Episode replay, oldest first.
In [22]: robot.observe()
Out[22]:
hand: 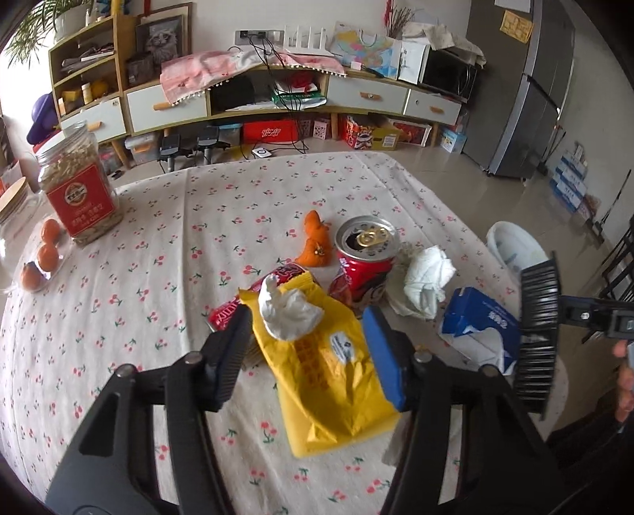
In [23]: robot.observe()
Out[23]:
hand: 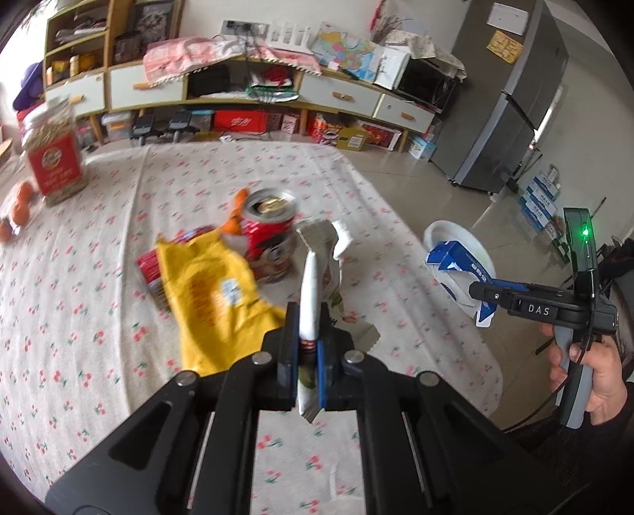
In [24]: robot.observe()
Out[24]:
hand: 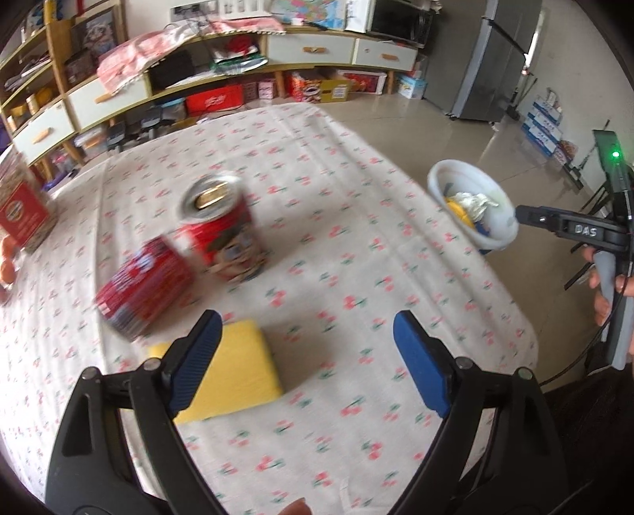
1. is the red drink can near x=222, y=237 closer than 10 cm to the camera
No.
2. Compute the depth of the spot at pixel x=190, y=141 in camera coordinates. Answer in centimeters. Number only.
31.4
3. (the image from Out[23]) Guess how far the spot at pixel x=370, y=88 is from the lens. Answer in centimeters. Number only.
107.6
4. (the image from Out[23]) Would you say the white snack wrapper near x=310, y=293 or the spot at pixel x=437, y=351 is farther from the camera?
spot at pixel x=437, y=351
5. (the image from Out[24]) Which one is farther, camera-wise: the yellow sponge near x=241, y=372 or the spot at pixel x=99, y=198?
spot at pixel x=99, y=198
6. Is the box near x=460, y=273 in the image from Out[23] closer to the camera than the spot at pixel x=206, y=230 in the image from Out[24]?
No.
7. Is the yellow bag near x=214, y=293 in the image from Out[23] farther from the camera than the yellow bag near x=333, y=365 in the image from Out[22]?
Yes.
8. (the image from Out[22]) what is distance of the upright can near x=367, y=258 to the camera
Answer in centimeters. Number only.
16.0
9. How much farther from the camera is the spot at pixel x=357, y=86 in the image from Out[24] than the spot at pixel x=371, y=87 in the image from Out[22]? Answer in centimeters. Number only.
19.8
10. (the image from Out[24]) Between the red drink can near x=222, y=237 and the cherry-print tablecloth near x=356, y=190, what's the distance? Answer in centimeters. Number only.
17.8
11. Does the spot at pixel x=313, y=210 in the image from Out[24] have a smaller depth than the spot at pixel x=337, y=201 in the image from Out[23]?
Yes.
